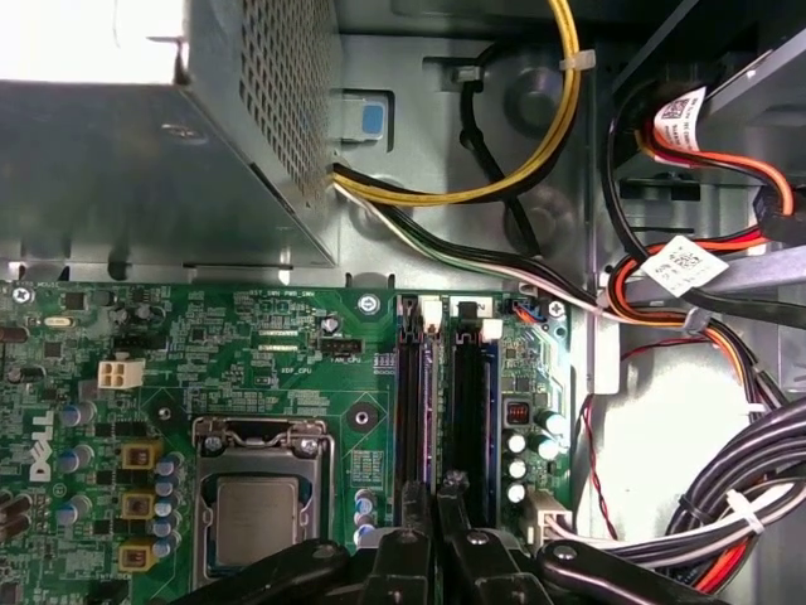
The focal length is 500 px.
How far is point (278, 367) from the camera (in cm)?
19.1
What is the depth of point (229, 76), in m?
0.067
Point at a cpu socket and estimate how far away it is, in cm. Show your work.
Position in the image: (257, 504)
Edge pixels: (195, 502), (334, 502)
Apparent size = 334 - 195 = 139 px
True size ≈ 5.1 cm
Depth = focal length * true size / apparent size = 500 * 5.1 / 139 = 18.3 cm
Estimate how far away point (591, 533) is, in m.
0.200
